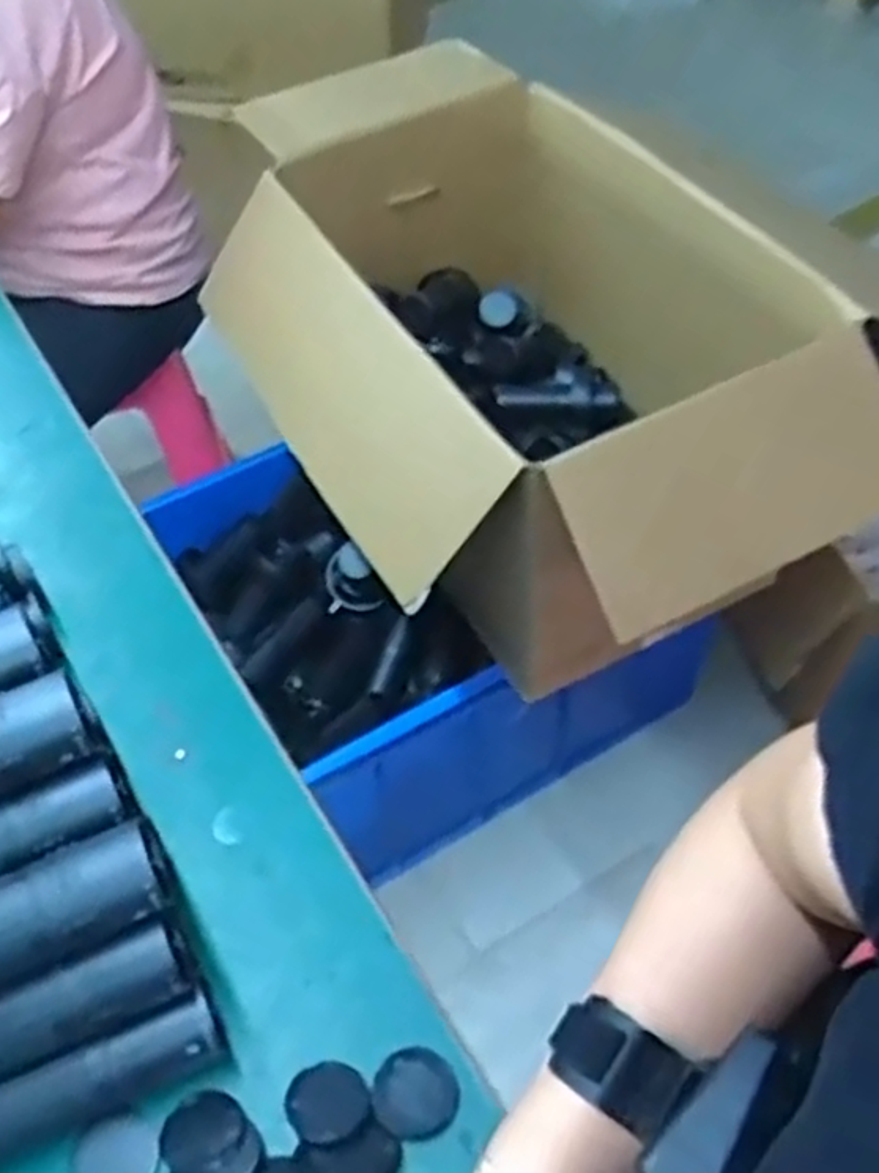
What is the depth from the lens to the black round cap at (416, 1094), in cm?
61.8
